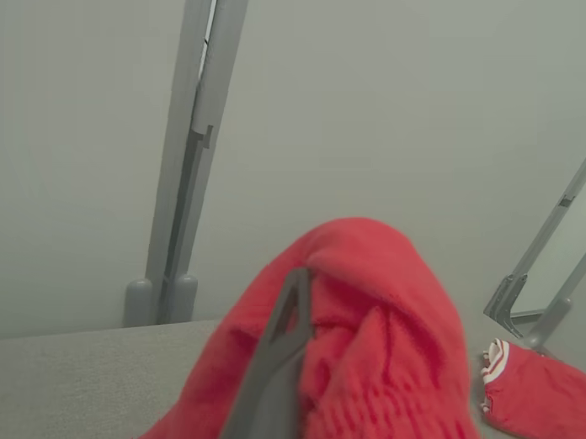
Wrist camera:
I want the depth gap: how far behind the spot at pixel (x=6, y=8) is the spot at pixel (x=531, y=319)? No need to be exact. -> Around 74 centimeters deeper.
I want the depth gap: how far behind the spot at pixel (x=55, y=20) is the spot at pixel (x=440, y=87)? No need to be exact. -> Around 26 centimeters deeper.
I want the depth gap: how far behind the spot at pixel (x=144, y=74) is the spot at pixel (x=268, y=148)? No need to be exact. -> Around 13 centimeters deeper.
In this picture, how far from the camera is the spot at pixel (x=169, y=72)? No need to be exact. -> It's about 54 centimeters away.
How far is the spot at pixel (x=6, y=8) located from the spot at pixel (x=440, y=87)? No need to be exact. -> My estimate is 63 centimeters.
